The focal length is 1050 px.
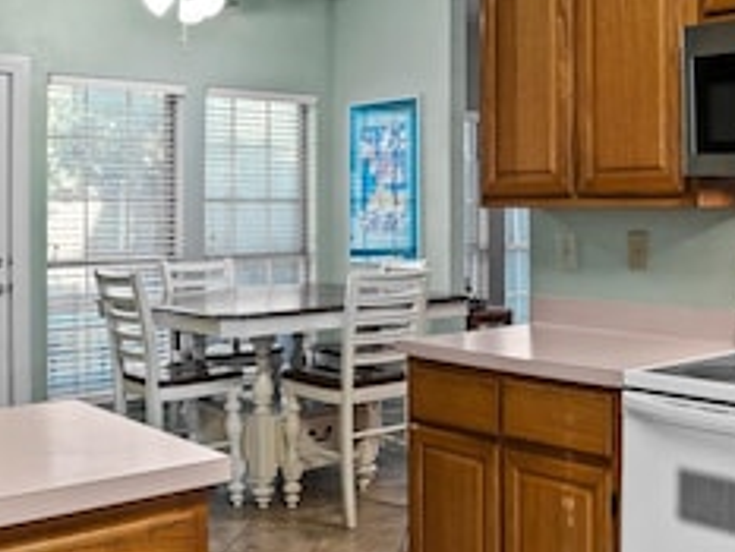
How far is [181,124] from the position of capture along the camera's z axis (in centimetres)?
614

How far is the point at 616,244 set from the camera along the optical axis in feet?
10.8

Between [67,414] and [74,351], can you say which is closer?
[67,414]

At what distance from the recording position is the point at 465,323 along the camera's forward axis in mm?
5690

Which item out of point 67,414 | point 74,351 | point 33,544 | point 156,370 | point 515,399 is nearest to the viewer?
point 33,544

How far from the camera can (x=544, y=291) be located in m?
3.54

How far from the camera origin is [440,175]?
19.6 ft

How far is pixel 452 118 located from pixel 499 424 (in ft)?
11.1

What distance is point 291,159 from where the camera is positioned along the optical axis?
6.64 m

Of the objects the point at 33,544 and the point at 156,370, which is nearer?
the point at 33,544

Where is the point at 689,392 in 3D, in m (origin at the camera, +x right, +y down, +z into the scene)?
(0.72, 0.26, 2.29)

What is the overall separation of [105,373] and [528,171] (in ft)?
11.2

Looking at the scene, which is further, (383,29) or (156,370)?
(383,29)

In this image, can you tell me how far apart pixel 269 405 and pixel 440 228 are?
6.24 feet

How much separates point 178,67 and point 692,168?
4.00 m

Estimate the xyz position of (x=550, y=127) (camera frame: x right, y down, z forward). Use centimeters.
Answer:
(56, -45, 311)

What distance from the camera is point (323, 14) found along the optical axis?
21.9ft

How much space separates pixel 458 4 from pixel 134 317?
8.65 ft

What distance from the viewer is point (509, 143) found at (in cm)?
326

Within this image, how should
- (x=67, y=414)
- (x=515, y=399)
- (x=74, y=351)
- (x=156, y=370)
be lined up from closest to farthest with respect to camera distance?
(x=67, y=414), (x=515, y=399), (x=156, y=370), (x=74, y=351)

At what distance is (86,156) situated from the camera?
5.82 meters

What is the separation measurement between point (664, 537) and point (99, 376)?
409 cm

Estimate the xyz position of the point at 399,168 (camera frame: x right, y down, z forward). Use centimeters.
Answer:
(20, -65, 628)
